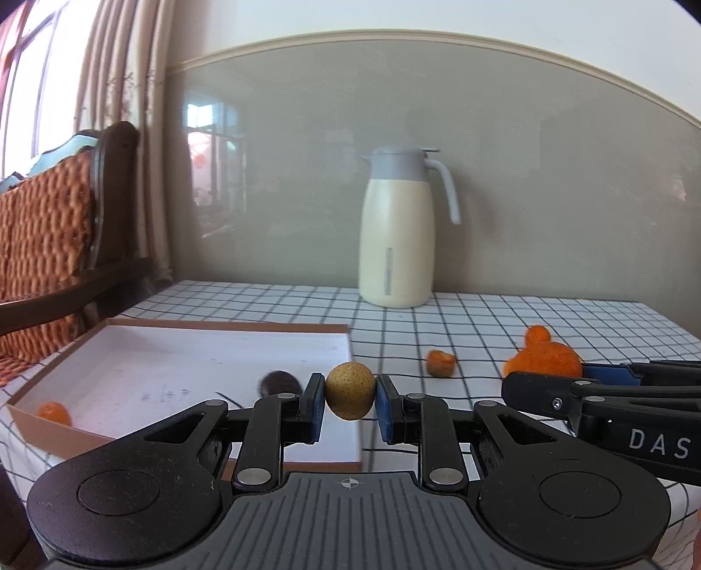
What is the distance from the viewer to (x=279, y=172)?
650mm

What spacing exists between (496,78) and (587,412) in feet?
2.35

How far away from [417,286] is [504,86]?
481 mm

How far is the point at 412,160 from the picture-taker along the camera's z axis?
19.33 inches

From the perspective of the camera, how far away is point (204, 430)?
3.00 inches

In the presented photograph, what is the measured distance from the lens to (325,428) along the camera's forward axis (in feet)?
0.88

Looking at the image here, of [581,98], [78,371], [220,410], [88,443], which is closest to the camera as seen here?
[220,410]

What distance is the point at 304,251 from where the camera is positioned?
27.31 inches

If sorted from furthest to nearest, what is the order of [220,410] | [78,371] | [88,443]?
[78,371] > [88,443] > [220,410]

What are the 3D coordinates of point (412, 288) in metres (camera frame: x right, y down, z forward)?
(0.105, -0.024, 0.546)

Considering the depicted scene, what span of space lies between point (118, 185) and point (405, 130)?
642 millimetres

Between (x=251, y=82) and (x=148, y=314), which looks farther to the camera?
(x=251, y=82)

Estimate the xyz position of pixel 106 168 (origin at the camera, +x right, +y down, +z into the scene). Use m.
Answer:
(-0.530, -0.292, 0.521)

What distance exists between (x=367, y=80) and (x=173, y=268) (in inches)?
25.26

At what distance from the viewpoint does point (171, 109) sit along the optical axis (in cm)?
62.5

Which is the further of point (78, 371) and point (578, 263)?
point (578, 263)

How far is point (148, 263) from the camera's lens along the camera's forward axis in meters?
0.67

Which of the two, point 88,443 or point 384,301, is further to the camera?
point 384,301

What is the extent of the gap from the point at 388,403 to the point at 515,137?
0.68 m

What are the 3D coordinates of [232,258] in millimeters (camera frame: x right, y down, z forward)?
(-272, -102, 721)

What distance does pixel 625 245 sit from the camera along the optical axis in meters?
0.58

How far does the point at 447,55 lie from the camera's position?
52.3 cm

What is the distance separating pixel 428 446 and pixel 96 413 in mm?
336
